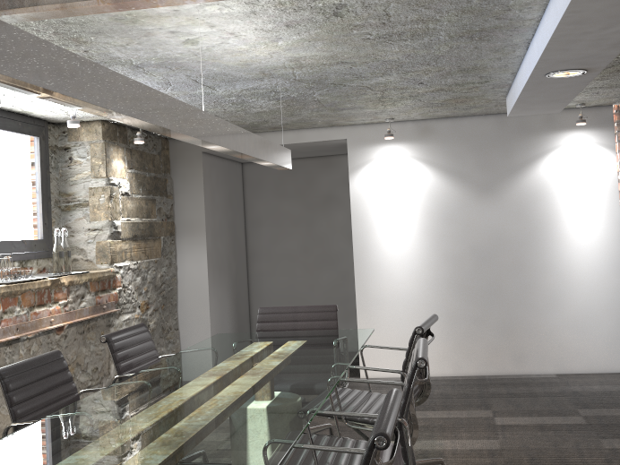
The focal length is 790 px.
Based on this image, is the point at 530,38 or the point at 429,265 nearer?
the point at 530,38

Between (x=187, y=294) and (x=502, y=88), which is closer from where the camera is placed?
(x=502, y=88)

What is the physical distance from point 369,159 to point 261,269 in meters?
2.13

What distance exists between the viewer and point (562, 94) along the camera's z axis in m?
4.78

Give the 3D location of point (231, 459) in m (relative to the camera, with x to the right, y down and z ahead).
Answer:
(-0.20, 0.57, 2.05)

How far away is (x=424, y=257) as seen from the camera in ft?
21.9

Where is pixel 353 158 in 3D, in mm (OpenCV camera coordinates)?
(371, -635, 6757)

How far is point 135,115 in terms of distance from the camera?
2276 mm

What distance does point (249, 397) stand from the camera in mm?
2793

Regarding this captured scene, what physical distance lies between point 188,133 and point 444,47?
1.72 meters

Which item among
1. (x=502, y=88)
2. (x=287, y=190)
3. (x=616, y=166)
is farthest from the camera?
(x=287, y=190)

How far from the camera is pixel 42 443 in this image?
7.60 ft

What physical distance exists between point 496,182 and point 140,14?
13.6 ft

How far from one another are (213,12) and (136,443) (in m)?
1.67

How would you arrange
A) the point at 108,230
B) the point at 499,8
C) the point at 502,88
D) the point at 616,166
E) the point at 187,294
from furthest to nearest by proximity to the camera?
1. the point at 187,294
2. the point at 616,166
3. the point at 108,230
4. the point at 502,88
5. the point at 499,8

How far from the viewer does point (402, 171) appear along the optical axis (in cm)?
668

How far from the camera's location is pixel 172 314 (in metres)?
6.91

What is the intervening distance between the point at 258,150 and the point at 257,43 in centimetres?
50

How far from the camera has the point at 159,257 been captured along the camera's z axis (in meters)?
6.65

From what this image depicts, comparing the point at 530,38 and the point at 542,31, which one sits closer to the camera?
the point at 542,31

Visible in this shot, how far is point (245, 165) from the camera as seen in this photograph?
8326 millimetres

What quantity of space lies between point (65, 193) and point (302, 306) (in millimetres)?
2170

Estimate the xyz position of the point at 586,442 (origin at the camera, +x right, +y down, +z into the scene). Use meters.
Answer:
(1.56, 1.18, 4.53)
